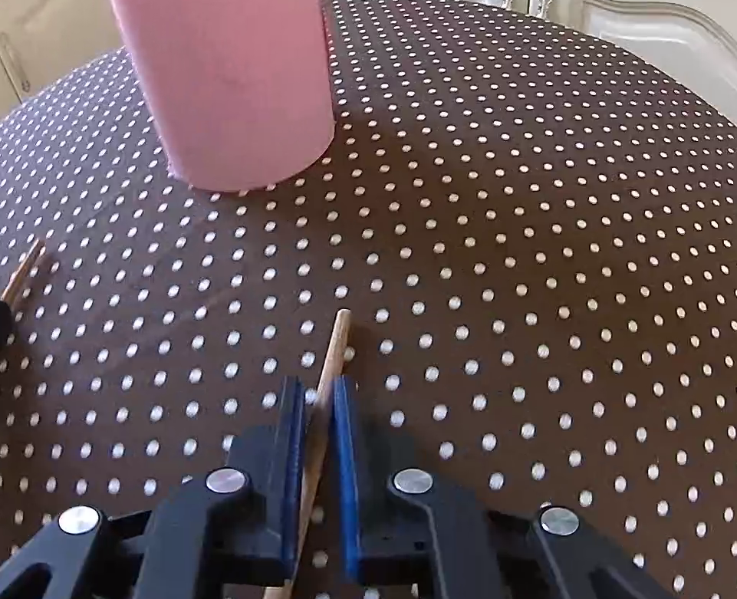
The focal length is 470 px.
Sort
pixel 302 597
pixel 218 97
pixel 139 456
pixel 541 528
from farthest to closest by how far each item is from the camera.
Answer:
1. pixel 218 97
2. pixel 139 456
3. pixel 302 597
4. pixel 541 528

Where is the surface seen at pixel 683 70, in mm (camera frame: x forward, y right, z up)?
(407, 371, 251)

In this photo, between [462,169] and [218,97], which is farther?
[462,169]

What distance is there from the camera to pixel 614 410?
128mm

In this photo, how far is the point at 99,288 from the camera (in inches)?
6.40

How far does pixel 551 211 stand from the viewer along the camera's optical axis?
6.97 inches

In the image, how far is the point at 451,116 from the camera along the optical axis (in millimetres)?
218

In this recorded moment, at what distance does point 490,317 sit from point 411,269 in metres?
0.03

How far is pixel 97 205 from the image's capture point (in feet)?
0.63

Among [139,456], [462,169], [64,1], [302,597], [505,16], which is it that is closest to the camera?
[302,597]

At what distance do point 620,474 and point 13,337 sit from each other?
0.22m

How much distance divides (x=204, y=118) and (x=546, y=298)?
0.14m

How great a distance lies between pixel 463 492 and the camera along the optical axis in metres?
0.08

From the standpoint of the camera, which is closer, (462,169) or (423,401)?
(423,401)

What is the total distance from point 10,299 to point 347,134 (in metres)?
0.17

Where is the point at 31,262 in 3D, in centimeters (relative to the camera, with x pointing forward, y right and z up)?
(17.1, -14.9, 1.4)

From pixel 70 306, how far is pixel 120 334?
31 mm

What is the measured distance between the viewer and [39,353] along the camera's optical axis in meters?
0.14

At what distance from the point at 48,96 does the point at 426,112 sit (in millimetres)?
283

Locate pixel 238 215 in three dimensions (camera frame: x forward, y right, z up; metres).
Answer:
(0.182, -0.052, 0.033)

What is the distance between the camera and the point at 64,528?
58 millimetres

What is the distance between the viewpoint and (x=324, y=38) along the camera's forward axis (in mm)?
174

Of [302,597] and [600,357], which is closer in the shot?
[302,597]
